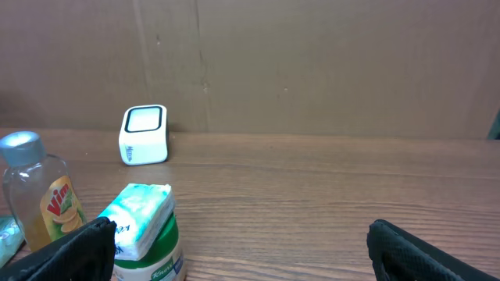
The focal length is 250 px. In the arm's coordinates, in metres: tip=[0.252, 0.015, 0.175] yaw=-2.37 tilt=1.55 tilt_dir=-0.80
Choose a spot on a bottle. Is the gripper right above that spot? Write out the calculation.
Bottle: at (39, 192)
Going straight down, the gripper lands: below the picture
Offset right in the picture ≈ -0.211 m
Offset up in the picture ≈ 0.131 m
Picture right, in the arm's axes = (cos(yaw), sin(yaw)) = (cos(-2.37), sin(-2.37)) = (-0.717, -0.697)
Picture up, in the arm's axes = (-sin(yaw), cos(yaw)) = (0.697, -0.717)
Move = offset right · picture right + offset up · picture up = -0.211 · (-0.717, -0.697) + 0.131 · (0.697, -0.717) = (0.243, 0.053) m
New position = tip + move = (0.252, 0.015) + (0.243, 0.053) = (0.495, 0.068) m
Length of the move = √(0.243² + 0.053²) = 0.249 m
Lined up (within 0.02 m)? 0.249 ≥ 0.02, so no
